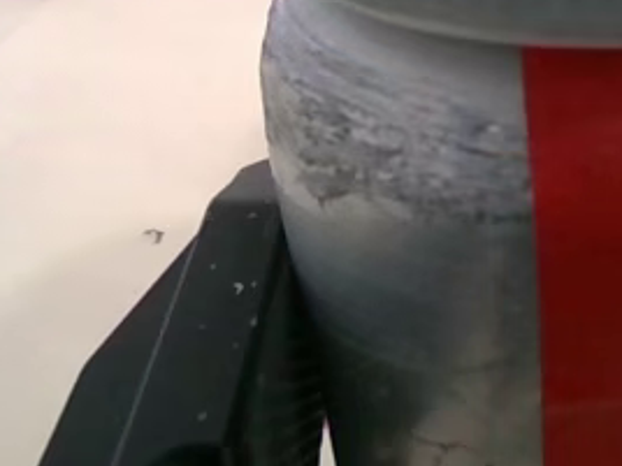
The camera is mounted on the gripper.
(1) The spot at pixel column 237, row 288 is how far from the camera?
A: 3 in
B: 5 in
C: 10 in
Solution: A: 3 in
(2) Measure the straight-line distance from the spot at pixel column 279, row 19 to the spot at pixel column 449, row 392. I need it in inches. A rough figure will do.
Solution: 1 in
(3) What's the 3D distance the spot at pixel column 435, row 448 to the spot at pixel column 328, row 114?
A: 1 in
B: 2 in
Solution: A: 1 in
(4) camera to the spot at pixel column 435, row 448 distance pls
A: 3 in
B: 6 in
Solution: A: 3 in
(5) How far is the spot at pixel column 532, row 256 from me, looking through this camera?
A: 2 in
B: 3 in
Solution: A: 2 in
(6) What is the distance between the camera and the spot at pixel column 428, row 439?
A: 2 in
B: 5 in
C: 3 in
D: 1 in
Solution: C: 3 in
